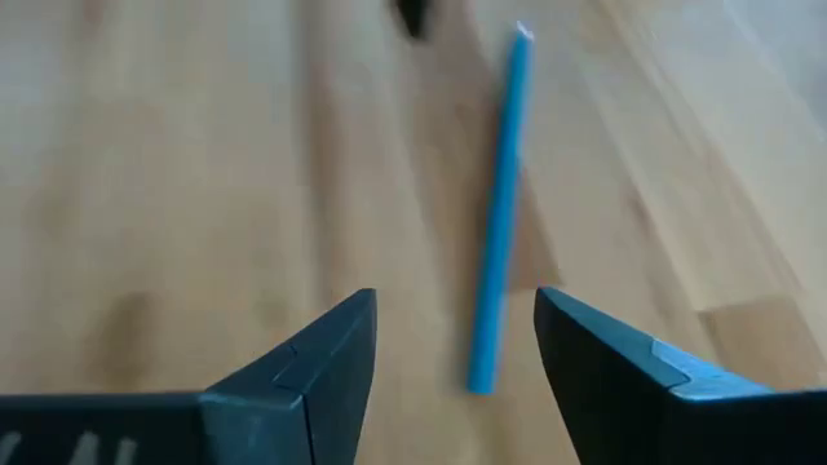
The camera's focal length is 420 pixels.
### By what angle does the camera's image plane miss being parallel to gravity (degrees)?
about 65 deg

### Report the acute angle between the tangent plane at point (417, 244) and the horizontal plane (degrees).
about 0 deg

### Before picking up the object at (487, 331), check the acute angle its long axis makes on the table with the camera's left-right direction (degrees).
about 79 deg

